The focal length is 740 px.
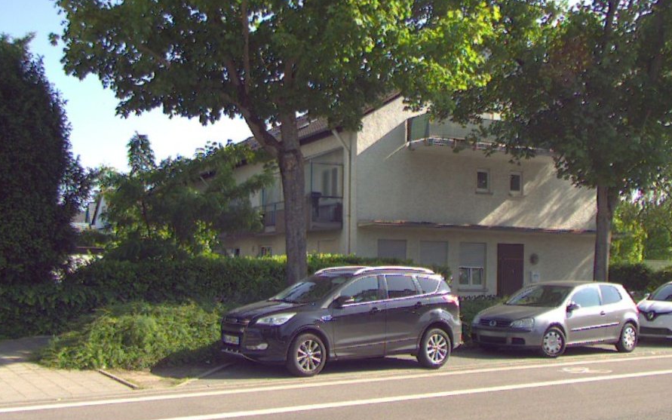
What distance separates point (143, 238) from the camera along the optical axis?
1778 centimetres

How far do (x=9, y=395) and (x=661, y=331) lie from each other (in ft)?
56.0

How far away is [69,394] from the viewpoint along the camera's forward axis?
8834 mm

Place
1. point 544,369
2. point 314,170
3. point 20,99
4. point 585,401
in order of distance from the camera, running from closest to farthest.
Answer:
point 585,401, point 544,369, point 20,99, point 314,170

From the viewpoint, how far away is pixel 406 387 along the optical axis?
31.1 ft

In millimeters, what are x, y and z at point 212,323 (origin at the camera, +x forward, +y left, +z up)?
(13248, 2259, -1974)

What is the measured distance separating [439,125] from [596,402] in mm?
18833

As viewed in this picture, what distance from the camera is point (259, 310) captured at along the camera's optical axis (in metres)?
11.5

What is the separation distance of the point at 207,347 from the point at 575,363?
624 centimetres

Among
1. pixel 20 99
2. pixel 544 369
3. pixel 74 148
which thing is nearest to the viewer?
pixel 544 369

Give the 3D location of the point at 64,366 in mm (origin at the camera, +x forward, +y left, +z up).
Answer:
(10785, 4128, -2274)

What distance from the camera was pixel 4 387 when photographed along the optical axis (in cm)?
916

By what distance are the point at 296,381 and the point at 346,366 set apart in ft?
6.40

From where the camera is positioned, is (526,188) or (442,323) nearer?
(442,323)

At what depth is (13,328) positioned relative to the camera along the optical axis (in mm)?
14502

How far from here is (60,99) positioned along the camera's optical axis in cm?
1708

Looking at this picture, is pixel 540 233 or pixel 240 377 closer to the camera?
pixel 240 377

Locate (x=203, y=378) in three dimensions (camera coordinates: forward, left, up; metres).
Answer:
(10.47, 1.92, -2.34)

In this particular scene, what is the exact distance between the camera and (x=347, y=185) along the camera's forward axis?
88.5 ft

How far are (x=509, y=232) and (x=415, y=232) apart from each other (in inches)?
170

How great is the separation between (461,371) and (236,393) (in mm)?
4063

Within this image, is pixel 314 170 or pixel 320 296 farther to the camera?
pixel 314 170

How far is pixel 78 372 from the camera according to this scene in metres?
10.3
